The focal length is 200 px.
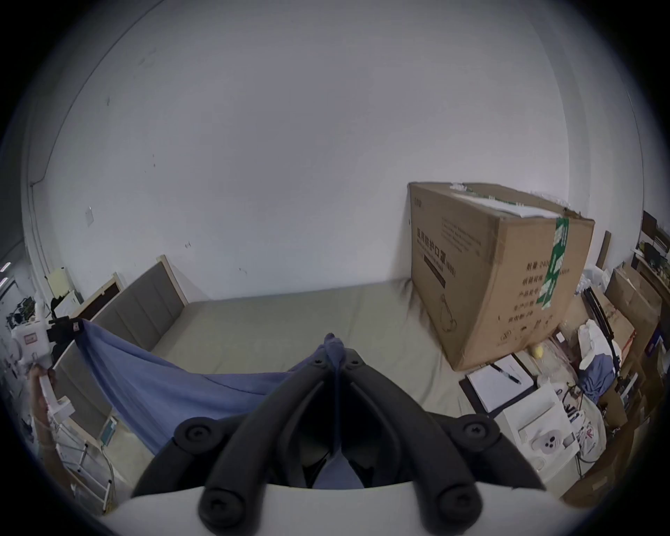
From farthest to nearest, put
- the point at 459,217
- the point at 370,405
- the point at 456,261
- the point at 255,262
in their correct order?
the point at 255,262 → the point at 456,261 → the point at 459,217 → the point at 370,405

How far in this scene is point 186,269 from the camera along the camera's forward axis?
1056 millimetres

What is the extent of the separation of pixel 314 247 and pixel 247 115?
0.731 meters

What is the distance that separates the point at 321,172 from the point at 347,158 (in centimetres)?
12.7

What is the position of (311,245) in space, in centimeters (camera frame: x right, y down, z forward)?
(-11.4, -11.2, 97.6)

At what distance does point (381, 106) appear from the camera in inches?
25.61

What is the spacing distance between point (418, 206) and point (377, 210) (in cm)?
19.8

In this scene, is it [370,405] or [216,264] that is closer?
[370,405]

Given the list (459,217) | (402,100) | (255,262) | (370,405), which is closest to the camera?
(370,405)

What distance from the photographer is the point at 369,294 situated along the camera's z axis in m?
0.964

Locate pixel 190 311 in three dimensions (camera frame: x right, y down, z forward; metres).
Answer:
(-0.949, 0.280, 1.064)

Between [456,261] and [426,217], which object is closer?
[456,261]

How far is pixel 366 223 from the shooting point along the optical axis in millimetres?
918

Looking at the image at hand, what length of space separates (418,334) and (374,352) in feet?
0.614

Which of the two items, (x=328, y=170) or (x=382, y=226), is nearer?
(x=328, y=170)

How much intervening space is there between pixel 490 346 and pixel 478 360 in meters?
0.067

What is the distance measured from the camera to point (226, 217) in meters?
0.905

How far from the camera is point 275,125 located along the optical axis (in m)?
0.702

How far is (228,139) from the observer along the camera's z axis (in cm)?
72.0

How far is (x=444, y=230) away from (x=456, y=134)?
1.857ft

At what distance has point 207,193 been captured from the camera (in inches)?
33.18

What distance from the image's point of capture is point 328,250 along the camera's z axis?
98.7 centimetres

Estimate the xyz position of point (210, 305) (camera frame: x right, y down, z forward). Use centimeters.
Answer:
(-78.6, 23.4, 108.8)
